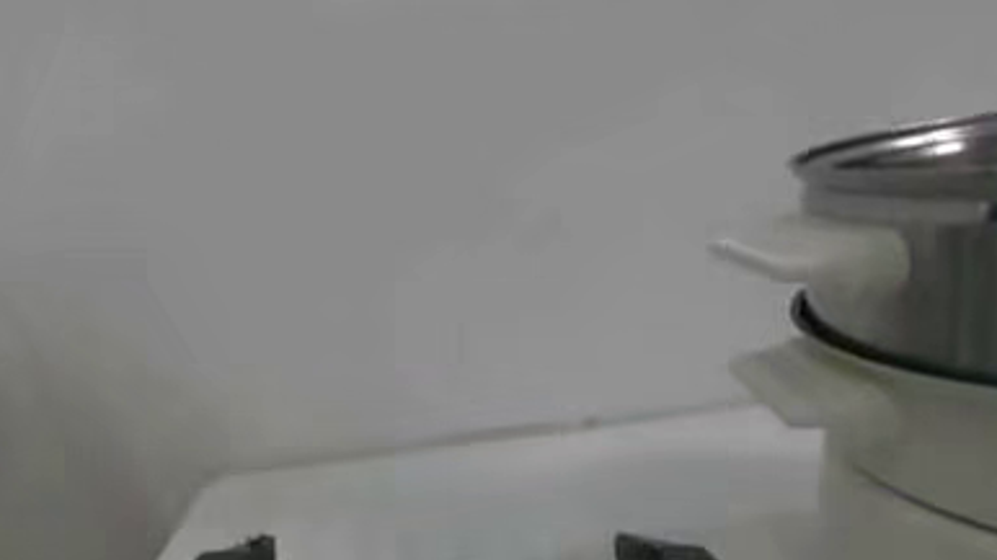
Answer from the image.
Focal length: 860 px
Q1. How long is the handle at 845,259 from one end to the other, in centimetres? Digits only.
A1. 7.4

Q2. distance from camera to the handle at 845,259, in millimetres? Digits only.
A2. 308

